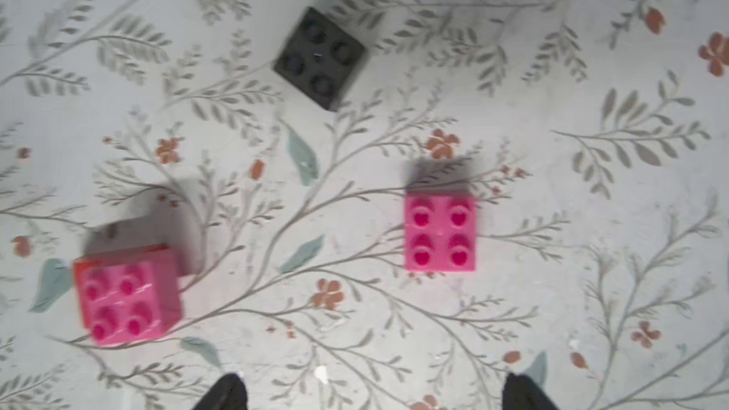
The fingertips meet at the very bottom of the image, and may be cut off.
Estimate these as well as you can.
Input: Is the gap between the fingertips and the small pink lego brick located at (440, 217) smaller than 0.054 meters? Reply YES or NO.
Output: NO
